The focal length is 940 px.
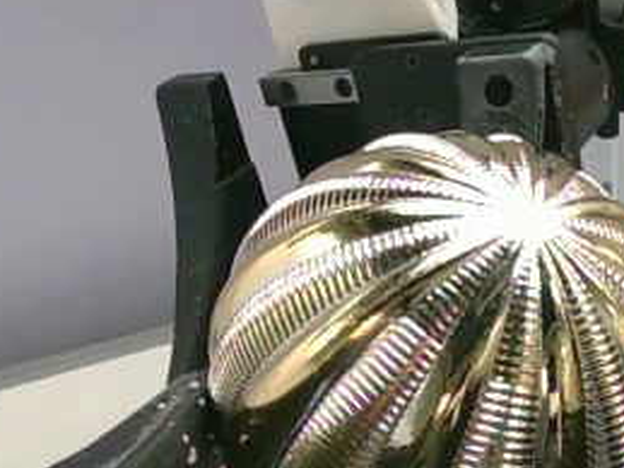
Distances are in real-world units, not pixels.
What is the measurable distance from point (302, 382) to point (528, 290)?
0.106 ft

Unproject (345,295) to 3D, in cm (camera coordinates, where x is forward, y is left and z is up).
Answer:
(12.6, -0.5, -0.8)

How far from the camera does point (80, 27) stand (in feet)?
2.665

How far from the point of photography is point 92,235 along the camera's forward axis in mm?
930

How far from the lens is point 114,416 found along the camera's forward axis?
2.782 feet

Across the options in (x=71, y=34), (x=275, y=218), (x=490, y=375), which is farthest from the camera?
(x=71, y=34)

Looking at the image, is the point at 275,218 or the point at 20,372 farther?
the point at 20,372

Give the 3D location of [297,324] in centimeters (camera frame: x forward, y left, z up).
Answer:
(12.8, 0.2, -1.2)

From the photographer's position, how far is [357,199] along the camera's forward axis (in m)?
0.135

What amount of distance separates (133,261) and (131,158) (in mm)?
115

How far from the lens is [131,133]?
87.1cm

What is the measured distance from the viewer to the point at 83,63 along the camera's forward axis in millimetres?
831

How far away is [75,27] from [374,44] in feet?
1.945

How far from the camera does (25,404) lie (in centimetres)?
89.0

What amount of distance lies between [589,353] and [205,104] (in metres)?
0.182

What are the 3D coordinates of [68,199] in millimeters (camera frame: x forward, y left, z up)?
(905, 216, 30)

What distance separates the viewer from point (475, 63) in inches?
8.96

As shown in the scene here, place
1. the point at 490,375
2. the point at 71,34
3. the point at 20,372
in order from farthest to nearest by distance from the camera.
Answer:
the point at 20,372, the point at 71,34, the point at 490,375

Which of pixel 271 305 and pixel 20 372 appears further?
pixel 20 372

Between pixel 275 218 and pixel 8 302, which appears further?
pixel 8 302

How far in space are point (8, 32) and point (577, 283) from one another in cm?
75.6

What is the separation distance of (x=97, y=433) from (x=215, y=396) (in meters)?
0.735

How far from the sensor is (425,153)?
0.140 m
